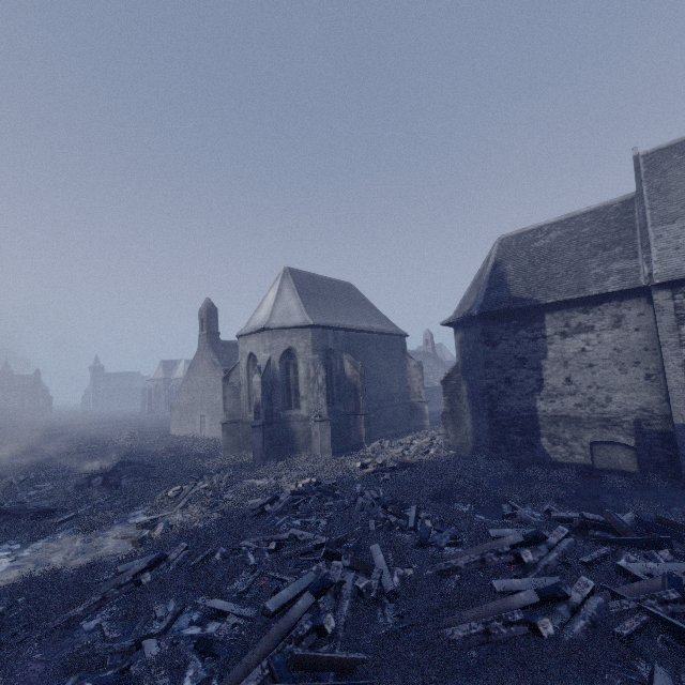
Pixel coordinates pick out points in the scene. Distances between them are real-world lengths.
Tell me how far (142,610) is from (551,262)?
1805 cm

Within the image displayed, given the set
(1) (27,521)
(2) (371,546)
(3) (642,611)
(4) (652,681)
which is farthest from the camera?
(1) (27,521)

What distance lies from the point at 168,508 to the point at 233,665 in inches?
333

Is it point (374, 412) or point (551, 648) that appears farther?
point (374, 412)

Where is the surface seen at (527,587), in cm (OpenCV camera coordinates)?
(331, 438, 614)

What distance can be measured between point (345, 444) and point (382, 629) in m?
15.3

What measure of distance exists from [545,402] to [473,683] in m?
12.0

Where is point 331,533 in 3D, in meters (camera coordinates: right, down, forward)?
(-0.29, 4.99, 8.95)

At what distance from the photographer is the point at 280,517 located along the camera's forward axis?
1082 centimetres

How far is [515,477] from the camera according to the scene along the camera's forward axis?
13805mm

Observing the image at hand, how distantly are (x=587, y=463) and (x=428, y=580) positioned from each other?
10.3 meters

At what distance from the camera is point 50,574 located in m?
7.76

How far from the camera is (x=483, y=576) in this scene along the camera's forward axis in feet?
23.1

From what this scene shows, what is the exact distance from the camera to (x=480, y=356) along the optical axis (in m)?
16.6

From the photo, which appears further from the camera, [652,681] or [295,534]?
[295,534]

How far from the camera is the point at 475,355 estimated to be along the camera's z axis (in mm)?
17031

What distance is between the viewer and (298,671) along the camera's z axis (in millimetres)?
4793

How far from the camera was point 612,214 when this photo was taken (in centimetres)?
1514

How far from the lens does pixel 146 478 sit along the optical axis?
15.9 m

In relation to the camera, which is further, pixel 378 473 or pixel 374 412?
pixel 374 412

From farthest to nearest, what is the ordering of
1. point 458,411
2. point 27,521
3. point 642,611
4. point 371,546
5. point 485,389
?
point 458,411 > point 485,389 > point 27,521 > point 371,546 > point 642,611

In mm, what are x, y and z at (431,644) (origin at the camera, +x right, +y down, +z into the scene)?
(1312, 4438, 5027)

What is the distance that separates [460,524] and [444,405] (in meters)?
10.7
